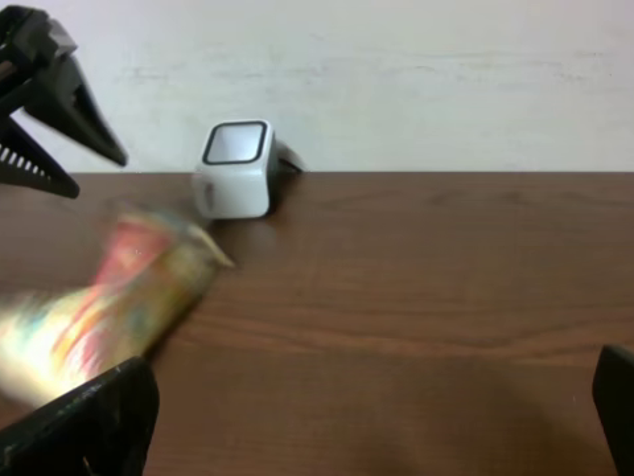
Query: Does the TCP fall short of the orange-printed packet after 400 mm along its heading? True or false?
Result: false
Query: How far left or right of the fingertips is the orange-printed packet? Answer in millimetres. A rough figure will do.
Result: Taken left-right from the claw, the orange-printed packet is located 244 mm left.
